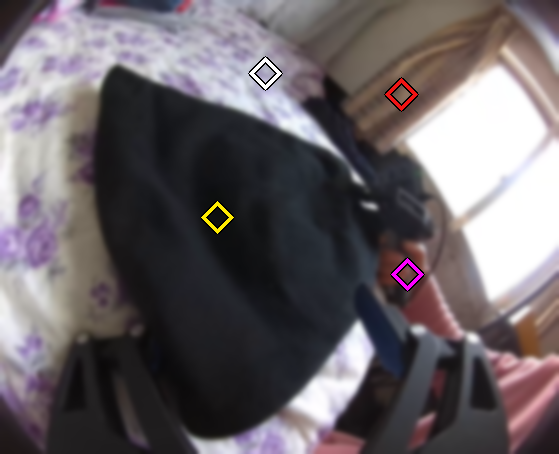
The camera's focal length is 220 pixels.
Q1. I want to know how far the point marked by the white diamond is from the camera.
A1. 53.9 centimeters or so.

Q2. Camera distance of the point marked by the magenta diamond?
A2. It's 24.9 centimeters away.

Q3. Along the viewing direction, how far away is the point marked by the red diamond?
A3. I'd say 62.3 centimeters.

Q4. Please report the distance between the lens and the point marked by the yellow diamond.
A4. About 11.8 centimeters.

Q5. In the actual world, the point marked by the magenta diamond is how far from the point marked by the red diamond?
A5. ~77.2 centimeters

